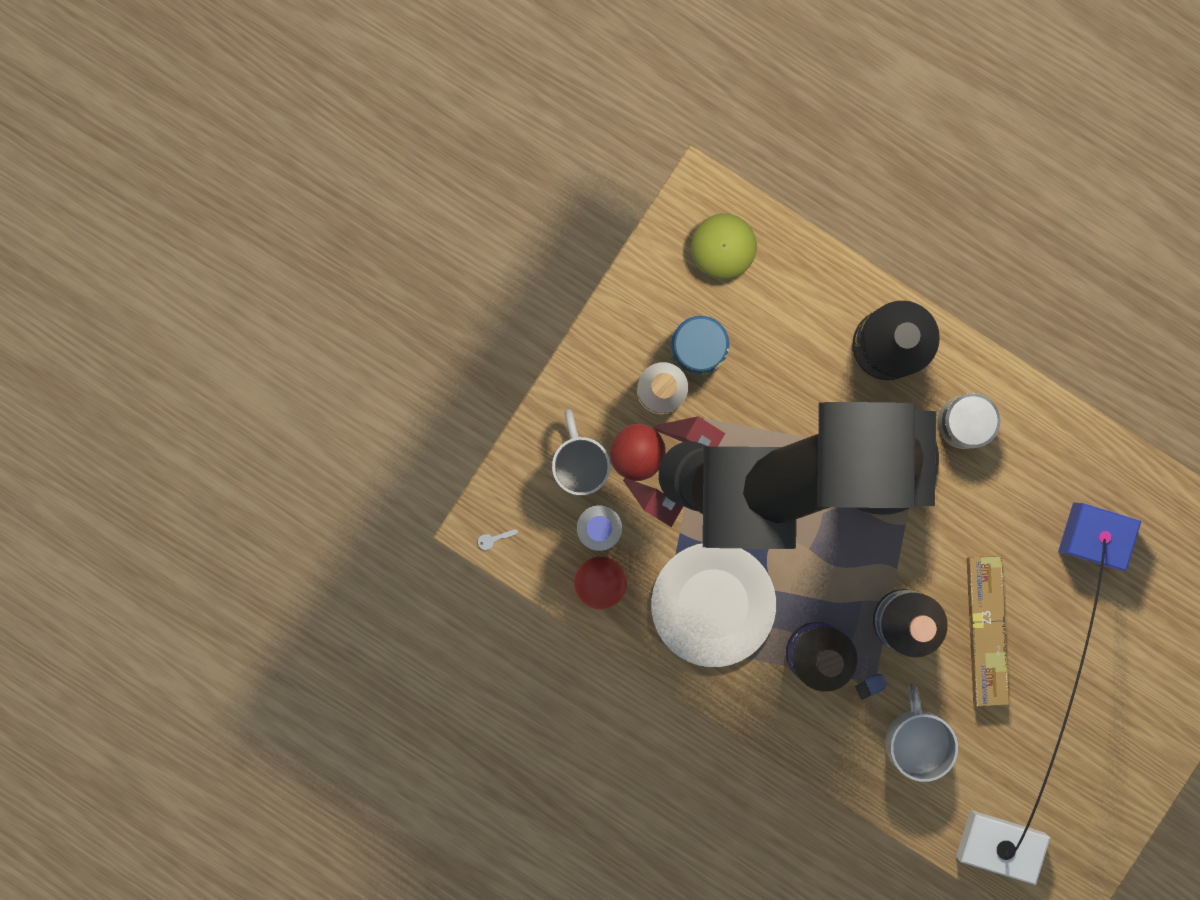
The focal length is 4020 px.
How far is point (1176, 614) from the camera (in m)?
4.93
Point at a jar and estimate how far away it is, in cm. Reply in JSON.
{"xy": [699, 345], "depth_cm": 481.3}
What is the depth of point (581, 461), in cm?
493.2
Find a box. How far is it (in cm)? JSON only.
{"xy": [987, 631], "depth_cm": 489.3}
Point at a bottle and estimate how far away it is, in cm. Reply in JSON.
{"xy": [821, 656], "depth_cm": 463.3}
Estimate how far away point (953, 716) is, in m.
4.93
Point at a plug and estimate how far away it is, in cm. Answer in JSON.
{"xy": [871, 686], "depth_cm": 492.2}
